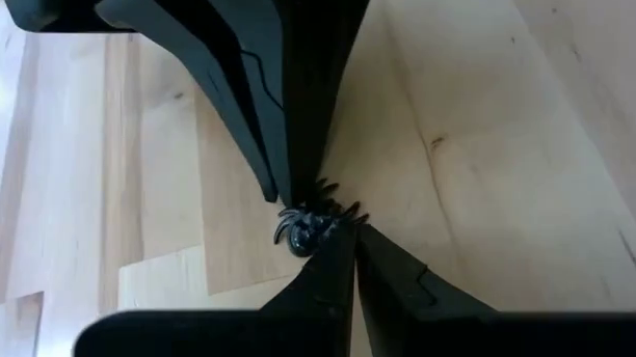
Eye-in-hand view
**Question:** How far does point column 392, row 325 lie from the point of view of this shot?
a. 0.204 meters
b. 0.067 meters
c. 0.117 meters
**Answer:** b

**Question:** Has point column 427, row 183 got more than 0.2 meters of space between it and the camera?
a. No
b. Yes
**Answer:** a

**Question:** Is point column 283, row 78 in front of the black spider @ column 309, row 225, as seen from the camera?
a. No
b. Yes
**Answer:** b

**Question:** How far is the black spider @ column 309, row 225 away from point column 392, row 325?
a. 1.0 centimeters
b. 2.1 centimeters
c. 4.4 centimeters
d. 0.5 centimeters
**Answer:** c

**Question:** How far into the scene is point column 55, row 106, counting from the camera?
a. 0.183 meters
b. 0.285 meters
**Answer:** a

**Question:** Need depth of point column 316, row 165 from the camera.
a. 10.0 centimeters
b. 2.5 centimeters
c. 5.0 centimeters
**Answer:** a

